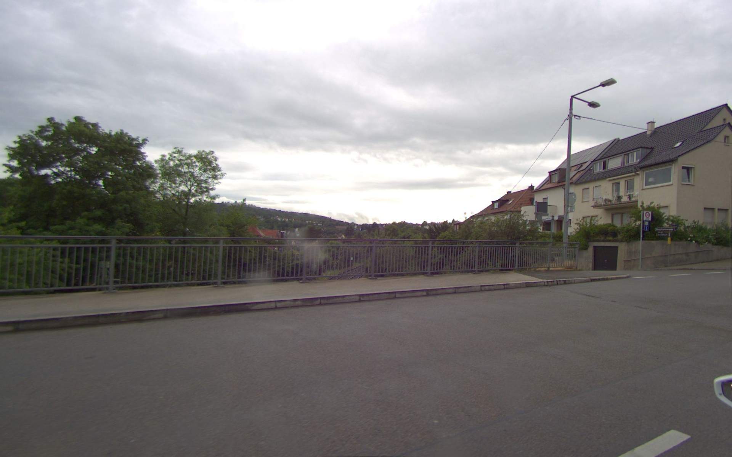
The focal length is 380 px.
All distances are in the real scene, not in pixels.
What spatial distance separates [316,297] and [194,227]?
26812 millimetres

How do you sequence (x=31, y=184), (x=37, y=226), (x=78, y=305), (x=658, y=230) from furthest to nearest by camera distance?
(x=658, y=230) → (x=31, y=184) → (x=37, y=226) → (x=78, y=305)

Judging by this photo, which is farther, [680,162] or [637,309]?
[680,162]

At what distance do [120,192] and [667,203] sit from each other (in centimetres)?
3764

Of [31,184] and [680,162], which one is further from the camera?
[680,162]

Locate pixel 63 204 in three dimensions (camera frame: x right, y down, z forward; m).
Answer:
(-17.23, -1.47, 21.17)

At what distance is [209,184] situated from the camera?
1324 inches

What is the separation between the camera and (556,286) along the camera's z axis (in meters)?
11.5

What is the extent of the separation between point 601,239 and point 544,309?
26.5 metres

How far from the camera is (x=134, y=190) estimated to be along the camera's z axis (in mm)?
25186

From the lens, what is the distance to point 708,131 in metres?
29.2

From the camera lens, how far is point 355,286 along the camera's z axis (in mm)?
9886

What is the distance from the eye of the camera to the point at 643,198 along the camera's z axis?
99.9 ft

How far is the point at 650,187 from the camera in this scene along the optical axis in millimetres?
30267

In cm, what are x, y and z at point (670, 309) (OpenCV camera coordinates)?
(634, 159, 788)

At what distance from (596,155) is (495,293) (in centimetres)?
4044

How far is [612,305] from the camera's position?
8.28m

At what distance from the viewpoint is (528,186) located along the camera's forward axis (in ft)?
194

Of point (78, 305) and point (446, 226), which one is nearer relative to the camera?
point (78, 305)

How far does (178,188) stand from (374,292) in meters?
28.3

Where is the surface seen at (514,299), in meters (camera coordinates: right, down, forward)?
(3.53, 1.59, 9.10)

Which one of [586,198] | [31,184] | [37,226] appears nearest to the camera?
[37,226]

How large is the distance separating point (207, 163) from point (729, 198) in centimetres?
4181
